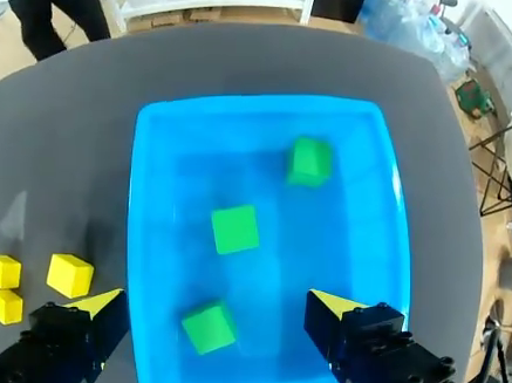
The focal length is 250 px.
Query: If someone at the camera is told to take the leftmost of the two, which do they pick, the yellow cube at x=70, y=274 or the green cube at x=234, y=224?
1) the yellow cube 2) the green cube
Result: 1) the yellow cube
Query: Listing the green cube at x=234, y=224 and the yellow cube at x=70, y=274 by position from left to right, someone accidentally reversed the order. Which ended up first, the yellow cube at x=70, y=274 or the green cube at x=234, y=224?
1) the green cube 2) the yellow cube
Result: 1) the green cube
